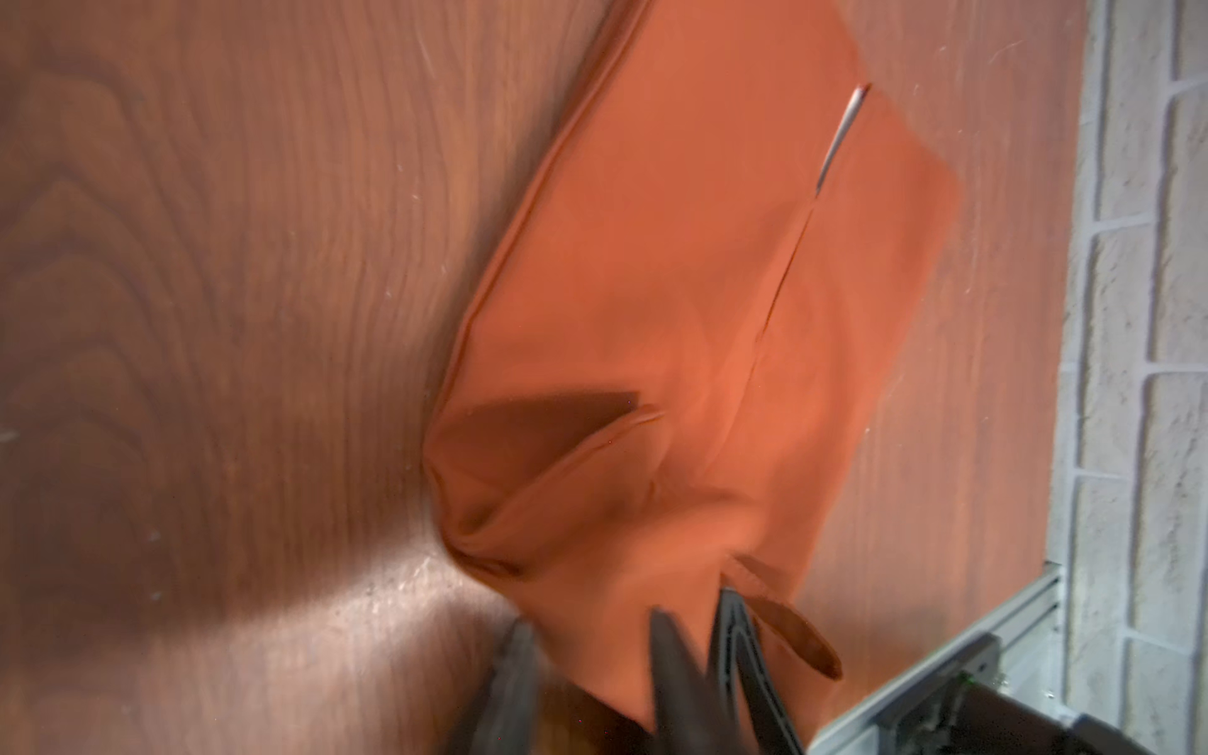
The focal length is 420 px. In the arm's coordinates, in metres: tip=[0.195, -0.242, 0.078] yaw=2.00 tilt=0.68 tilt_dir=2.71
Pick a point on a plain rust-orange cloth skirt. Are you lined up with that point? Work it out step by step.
Plain rust-orange cloth skirt: pixel (681, 334)
Spot straight below the gripper: (596, 625)
Gap right in the picture ≈ 0.070 m
Gap up in the picture ≈ 0.067 m
Picture right, in the arm's axes = (cos(yaw), sin(yaw)) = (cos(2.00), sin(2.00)) = (-0.416, 0.909)
Picture up, in the arm's axes = (-sin(yaw), cos(yaw)) = (-0.909, -0.416)
Move = gap right × picture right + gap up × picture up = 0.070 × (-0.416, 0.909) + 0.067 × (-0.909, -0.416) = (-0.090, 0.036) m
New position = tip + move = (0.195, -0.242) + (-0.090, 0.036) = (0.105, -0.206) m
Distance to move = √((-0.090)² + 0.036²) = 0.097 m
Lined up (within 0.02 m)? 0.097 ≥ 0.02, so no
